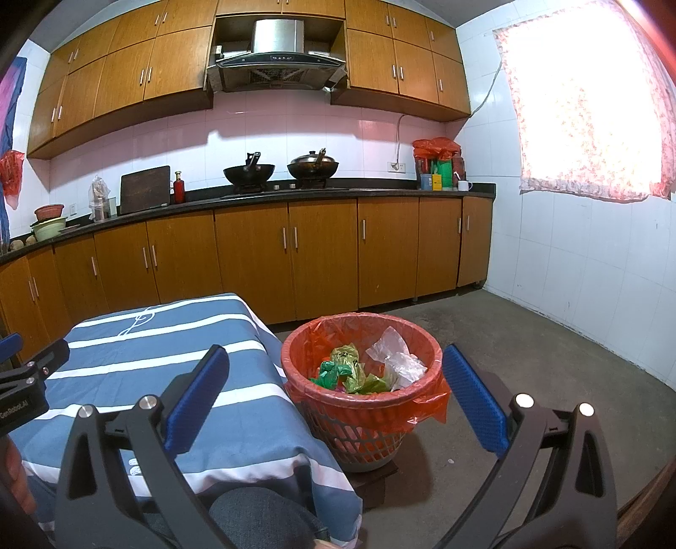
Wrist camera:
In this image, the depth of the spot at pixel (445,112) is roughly 1.69 m.
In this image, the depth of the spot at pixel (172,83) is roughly 0.99 m.
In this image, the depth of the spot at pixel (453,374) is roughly 0.11 m.
